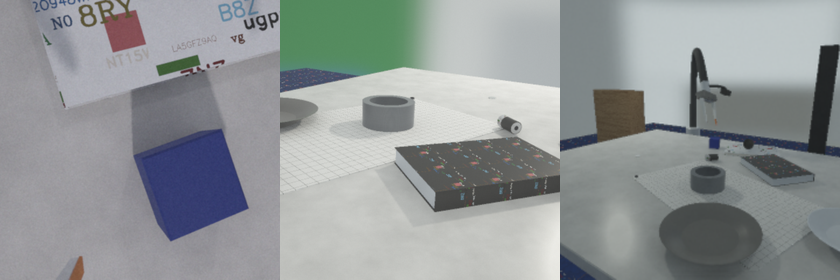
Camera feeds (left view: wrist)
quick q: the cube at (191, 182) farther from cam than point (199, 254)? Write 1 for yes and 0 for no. 0
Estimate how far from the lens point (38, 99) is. roughly 239 millimeters
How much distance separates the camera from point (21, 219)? roughly 237 millimeters
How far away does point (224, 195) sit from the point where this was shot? roughly 203 millimeters
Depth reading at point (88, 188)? roughly 242 millimeters
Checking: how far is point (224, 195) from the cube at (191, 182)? roughly 20 millimeters
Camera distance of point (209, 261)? roughly 250 millimeters
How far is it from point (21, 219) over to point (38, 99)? roughly 72 millimeters
